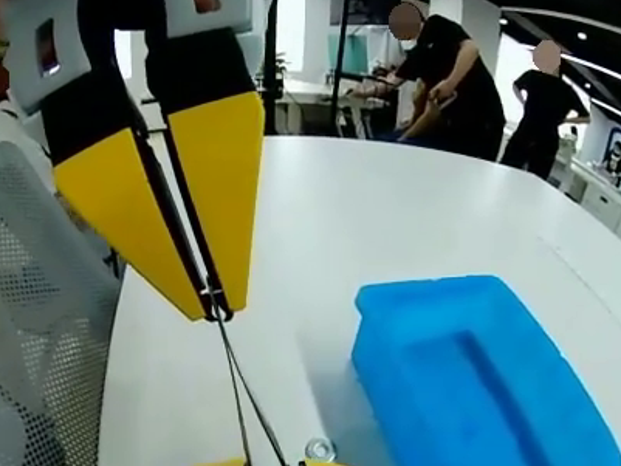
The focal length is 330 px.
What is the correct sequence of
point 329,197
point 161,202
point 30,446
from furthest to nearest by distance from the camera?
point 329,197 → point 30,446 → point 161,202

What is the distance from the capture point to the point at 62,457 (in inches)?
4.26

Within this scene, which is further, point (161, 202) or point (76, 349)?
point (76, 349)

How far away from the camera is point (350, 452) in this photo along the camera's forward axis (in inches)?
5.50

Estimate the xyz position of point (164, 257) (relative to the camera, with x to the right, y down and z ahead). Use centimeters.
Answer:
(-2.9, 0.4, 6.2)

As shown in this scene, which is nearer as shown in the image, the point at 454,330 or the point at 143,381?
the point at 143,381

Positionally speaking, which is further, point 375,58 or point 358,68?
point 375,58

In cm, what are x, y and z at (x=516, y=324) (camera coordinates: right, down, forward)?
(14.1, 5.2, 18.3)

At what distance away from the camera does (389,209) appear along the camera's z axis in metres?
0.412

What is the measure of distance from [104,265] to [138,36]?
4407 millimetres

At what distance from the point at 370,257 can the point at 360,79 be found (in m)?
1.749

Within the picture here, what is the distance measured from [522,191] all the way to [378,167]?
414 millimetres

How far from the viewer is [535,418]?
148mm

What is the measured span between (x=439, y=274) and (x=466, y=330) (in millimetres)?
86

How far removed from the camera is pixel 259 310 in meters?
0.225

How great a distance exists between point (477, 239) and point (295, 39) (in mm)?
4353

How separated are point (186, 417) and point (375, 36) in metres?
2.629

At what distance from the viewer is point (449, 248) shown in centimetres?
34.8

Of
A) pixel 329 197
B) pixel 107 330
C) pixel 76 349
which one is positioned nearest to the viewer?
pixel 76 349

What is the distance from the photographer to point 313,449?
138 mm

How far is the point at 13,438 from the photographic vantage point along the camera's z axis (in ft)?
0.287

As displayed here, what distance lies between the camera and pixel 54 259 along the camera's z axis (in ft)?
0.582

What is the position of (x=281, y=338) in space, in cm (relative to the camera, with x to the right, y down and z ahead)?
(-1.9, 6.8, 20.5)
